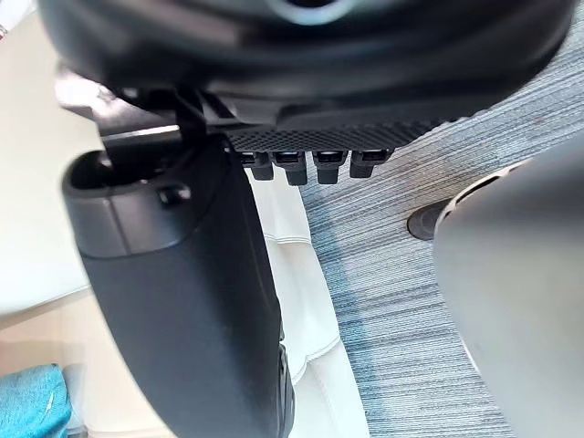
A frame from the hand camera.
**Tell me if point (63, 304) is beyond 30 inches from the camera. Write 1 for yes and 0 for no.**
0

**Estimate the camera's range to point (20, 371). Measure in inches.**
13.3

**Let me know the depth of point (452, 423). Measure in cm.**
58.5

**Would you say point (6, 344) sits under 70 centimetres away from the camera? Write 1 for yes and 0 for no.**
1

